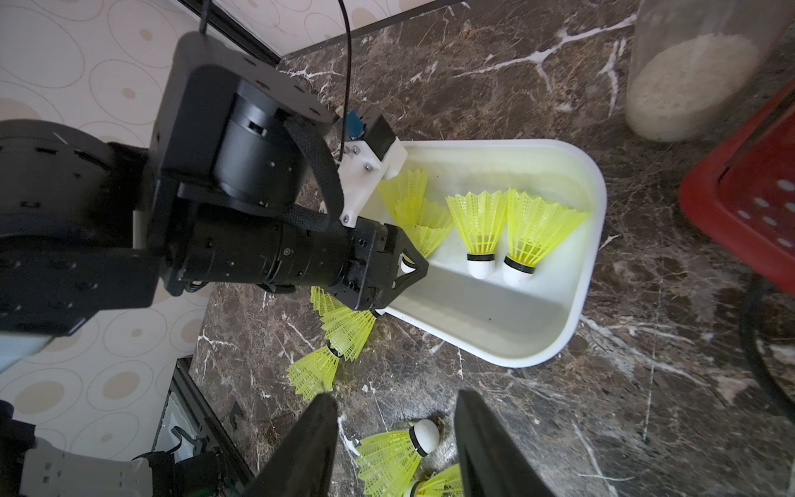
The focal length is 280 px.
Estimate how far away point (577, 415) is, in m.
0.22
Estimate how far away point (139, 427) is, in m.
0.65
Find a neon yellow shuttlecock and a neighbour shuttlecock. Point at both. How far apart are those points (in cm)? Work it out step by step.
Neon yellow shuttlecock: pixel (478, 213), depth ≈ 25.6 cm
Neighbour shuttlecock: pixel (349, 325), depth ≈ 32.6 cm
Difference across the image ≈ 17.4 cm
Depth difference = 32.6 - 25.6 = 7.0 cm
Straight-line distance = sqrt(difference across the image^2 + depth difference^2) = sqrt(17.4^2 + 7.0^2) = 18.8 cm
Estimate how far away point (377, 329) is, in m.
0.35
